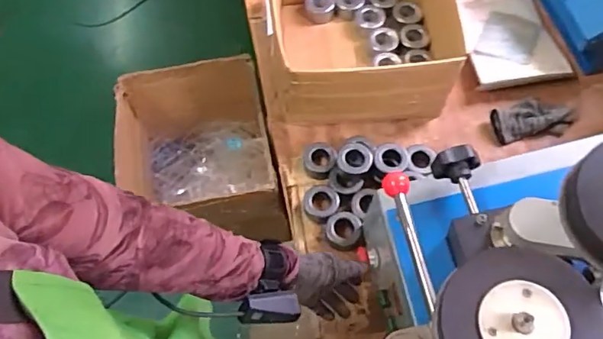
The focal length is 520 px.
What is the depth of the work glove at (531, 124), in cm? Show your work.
Opposite edges: (491, 126), (573, 110)
True size: about 15.8 cm
Apparent size = sqrt((573 - 491)^2 + (126 - 110)^2) = 84 px
Distance from the camera = focal length * true size / apparent size = 520 * 15.8 / 84 = 97.8 cm
